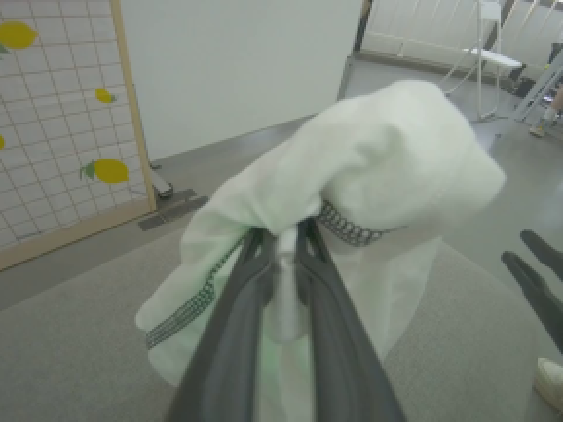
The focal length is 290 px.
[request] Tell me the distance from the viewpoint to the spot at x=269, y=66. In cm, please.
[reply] 115.2 cm
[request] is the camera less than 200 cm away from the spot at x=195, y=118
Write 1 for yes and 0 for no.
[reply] 1
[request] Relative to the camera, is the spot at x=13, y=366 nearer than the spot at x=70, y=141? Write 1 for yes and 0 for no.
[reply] 1
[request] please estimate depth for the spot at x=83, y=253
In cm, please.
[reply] 80.4 cm
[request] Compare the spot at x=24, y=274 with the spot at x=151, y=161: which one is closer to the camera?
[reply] the spot at x=24, y=274
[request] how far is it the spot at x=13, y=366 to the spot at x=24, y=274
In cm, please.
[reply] 61.3 cm
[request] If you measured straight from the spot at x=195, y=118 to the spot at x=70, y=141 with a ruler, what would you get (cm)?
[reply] 47.5 cm
